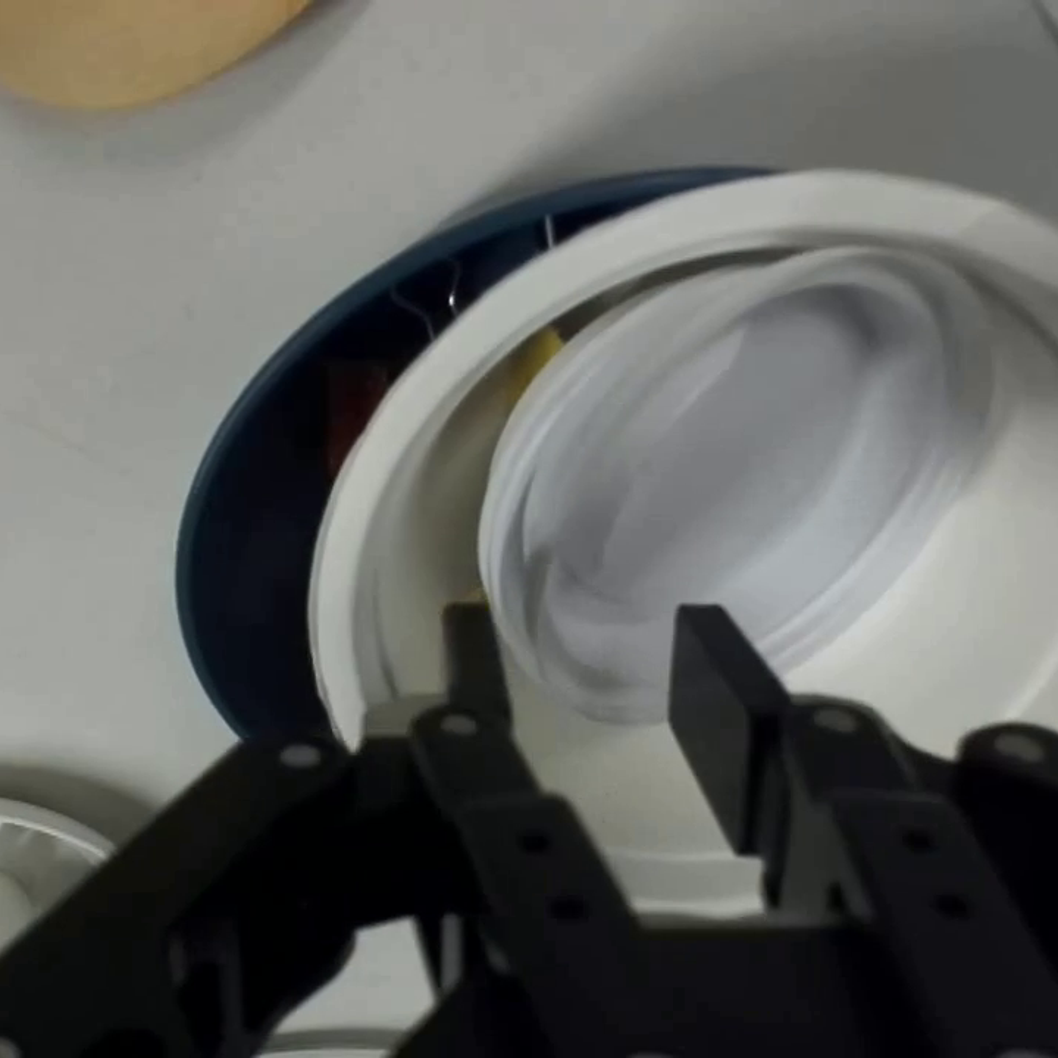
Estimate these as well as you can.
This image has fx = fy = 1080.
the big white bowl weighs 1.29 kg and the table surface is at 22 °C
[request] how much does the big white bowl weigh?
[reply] 1.29 kg
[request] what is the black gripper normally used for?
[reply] it's used for grabbing and holding things.
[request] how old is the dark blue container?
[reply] can't tell from the photo
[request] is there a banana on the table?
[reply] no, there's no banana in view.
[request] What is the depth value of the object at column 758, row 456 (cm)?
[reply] I'd estimate 21 centimetres.
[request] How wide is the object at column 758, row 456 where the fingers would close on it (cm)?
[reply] Best guess: 10 centimetres.
